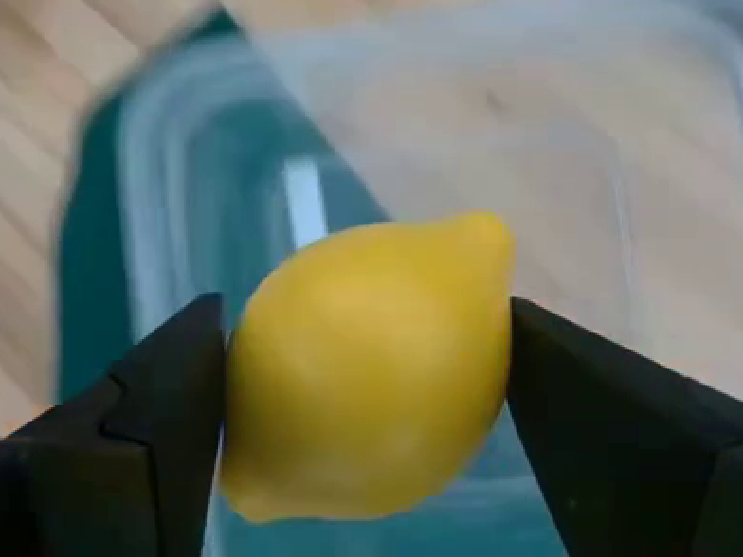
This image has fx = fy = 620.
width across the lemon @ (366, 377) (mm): 42
